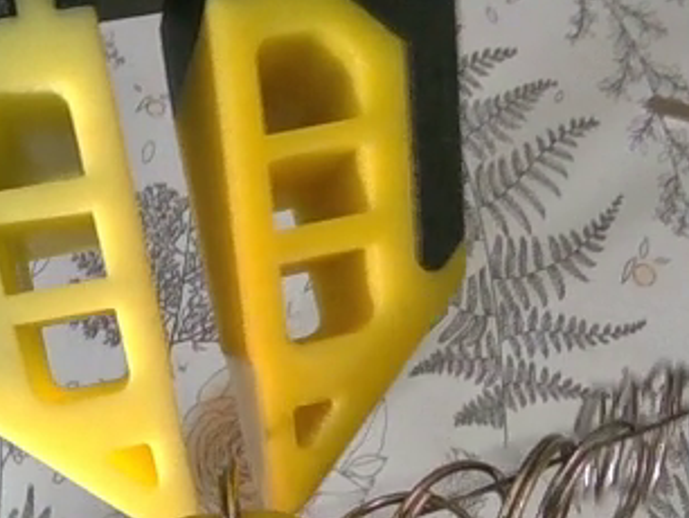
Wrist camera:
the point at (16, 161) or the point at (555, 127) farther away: the point at (555, 127)
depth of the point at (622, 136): 32 cm
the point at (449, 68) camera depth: 10 cm
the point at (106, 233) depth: 9 cm
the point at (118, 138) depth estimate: 9 cm
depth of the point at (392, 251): 10 cm
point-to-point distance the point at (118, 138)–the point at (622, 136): 26 cm
